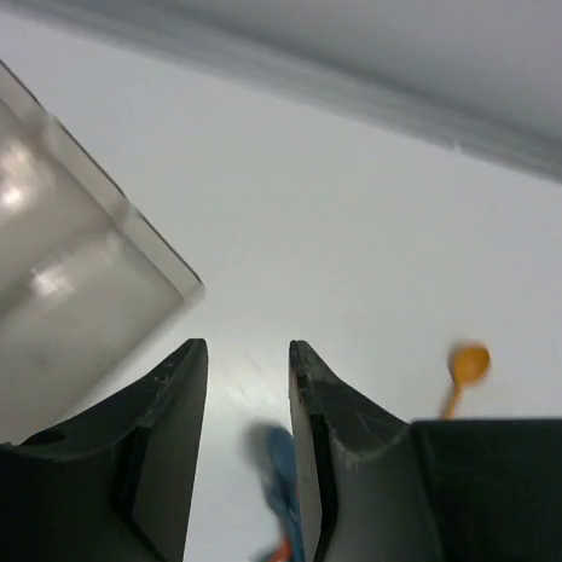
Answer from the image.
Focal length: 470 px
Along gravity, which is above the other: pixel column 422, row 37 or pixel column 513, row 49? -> Pixel column 513, row 49.
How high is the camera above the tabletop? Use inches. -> 14.8 in.
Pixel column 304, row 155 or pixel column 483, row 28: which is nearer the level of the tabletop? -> Pixel column 304, row 155.
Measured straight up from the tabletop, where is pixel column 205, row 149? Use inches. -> 0.0 in.
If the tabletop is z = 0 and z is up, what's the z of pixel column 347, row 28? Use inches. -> 1.3 in.
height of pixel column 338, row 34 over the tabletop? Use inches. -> 1.0 in.
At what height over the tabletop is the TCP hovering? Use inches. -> 9.2 in.
